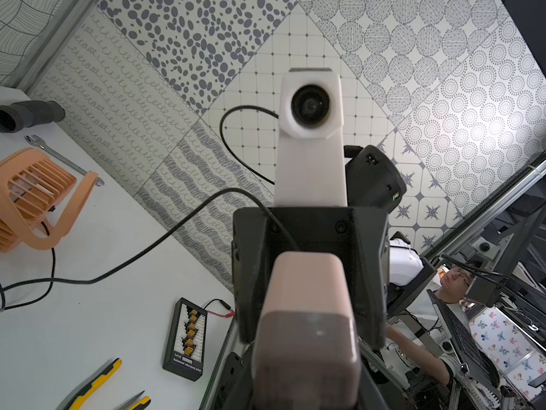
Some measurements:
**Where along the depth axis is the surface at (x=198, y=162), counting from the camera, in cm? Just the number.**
74.5

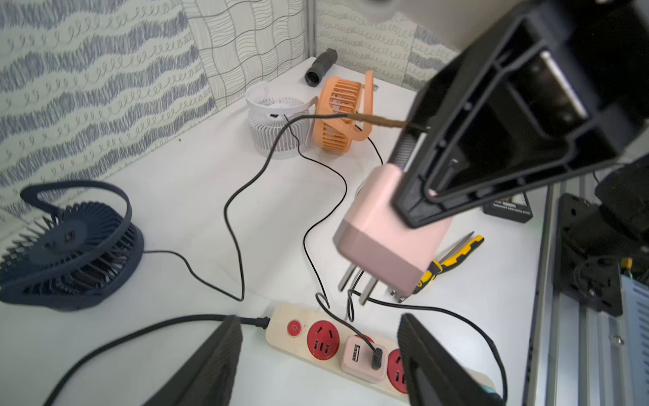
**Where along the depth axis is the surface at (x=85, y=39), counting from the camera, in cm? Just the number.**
36.2

